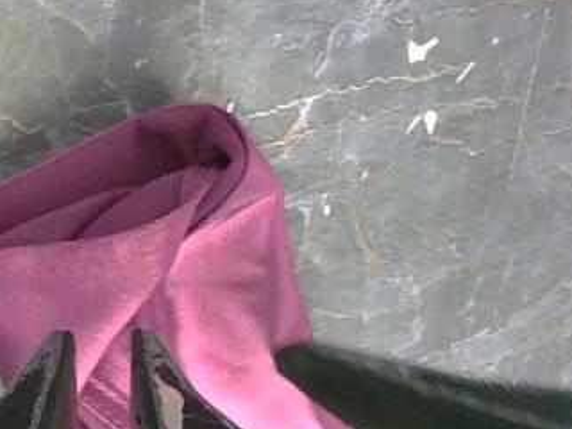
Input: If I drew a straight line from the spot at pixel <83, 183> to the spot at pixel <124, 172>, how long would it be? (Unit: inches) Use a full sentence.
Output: The distance of the spot at pixel <83, 183> from the spot at pixel <124, 172> is about 0.4 inches.
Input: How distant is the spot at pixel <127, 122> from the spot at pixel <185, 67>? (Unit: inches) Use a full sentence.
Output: Measured point to point, the spot at pixel <185, 67> and the spot at pixel <127, 122> are 0.8 inches apart.
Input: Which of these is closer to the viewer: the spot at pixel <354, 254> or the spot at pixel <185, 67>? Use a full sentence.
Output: Checking the spot at pixel <354, 254> against the spot at pixel <185, 67>, the one with less depth is the spot at pixel <185, 67>.
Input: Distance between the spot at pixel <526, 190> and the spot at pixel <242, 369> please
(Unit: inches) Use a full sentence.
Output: In the real scene, the spot at pixel <526, 190> and the spot at pixel <242, 369> are separated by 5.2 inches, point to point.
